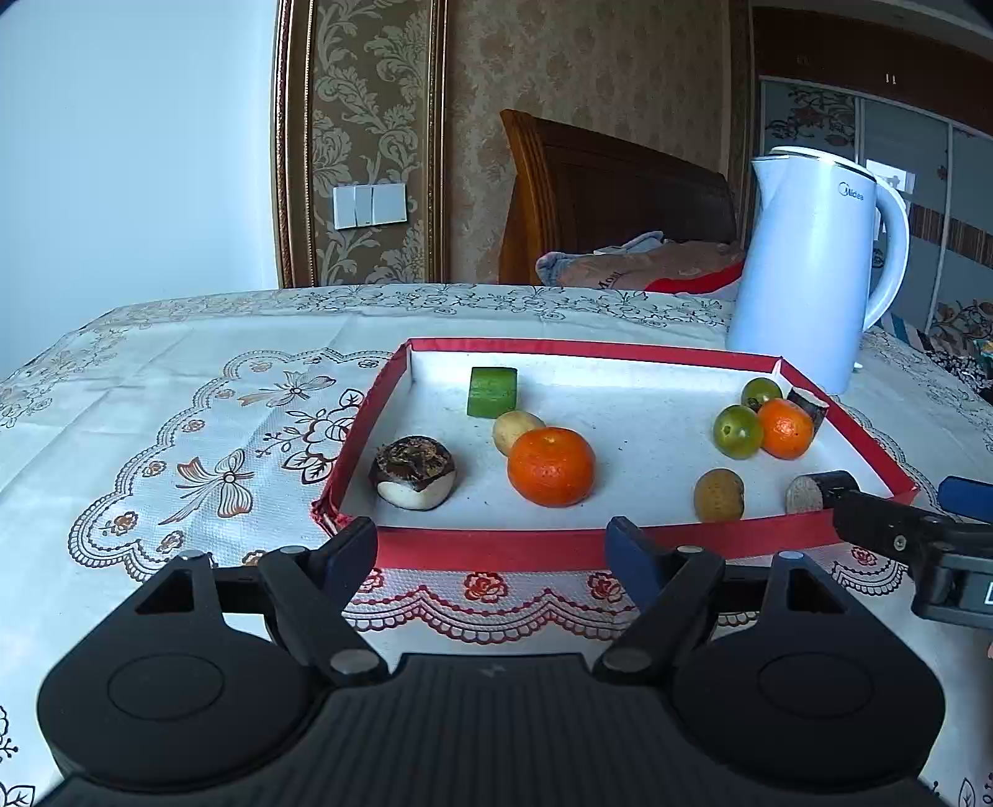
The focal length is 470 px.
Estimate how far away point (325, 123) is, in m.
0.740
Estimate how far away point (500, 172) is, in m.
1.157
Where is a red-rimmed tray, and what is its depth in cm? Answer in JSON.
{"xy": [497, 548], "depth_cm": 17.7}
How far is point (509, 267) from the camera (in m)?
1.234
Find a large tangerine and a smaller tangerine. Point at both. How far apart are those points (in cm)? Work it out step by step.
Large tangerine: pixel (551, 466), depth: about 21.8 cm
Smaller tangerine: pixel (786, 429), depth: about 25.5 cm
Gap across the image: about 16.1 cm
Depth gap = 25.5 - 21.8 = 3.7 cm
Distance = sqrt(gap across the image^2 + depth gap^2) = sqrt(16.1^2 + 3.7^2) = 16.5 cm
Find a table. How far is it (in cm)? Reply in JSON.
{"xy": [187, 385], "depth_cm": 33.8}
